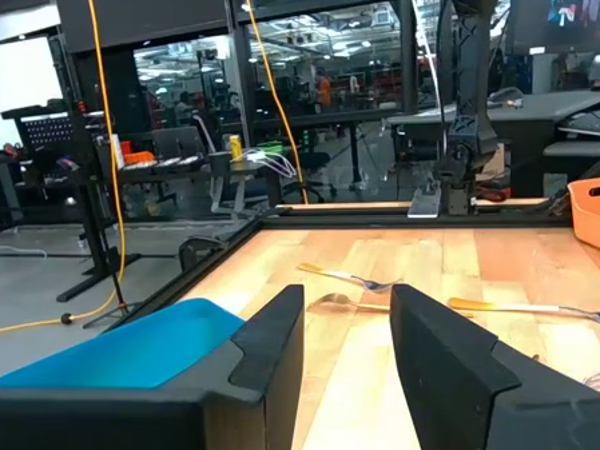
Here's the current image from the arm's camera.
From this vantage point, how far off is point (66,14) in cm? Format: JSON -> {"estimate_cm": 336}
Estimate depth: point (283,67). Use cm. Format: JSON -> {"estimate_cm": 353}
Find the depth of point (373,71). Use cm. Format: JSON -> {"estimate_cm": 343}
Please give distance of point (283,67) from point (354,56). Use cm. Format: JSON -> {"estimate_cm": 58}
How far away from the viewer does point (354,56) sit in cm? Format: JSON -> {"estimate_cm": 343}
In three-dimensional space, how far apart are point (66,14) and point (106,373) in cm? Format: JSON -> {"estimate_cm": 382}
